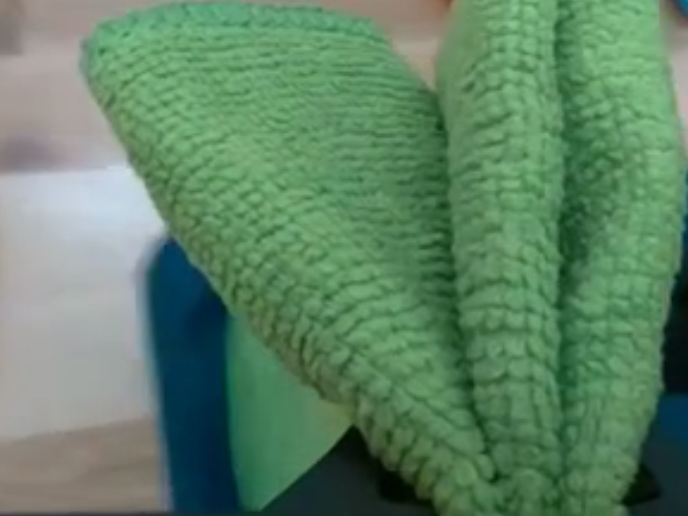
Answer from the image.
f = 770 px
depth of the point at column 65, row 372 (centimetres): 26.1
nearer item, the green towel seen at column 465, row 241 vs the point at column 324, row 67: green towel seen at column 465, row 241
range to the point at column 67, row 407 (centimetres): 25.9
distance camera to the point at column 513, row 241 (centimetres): 6.8
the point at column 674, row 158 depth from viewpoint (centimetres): 7.7
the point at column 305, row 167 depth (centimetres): 8.2
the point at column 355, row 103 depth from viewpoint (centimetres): 8.9
